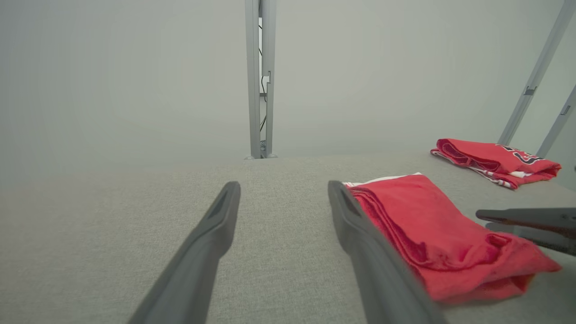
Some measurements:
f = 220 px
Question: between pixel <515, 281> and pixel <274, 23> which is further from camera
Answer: pixel <274, 23>

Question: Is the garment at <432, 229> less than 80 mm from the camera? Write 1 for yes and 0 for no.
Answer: 0

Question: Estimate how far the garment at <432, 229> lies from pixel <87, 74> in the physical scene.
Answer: 766 mm

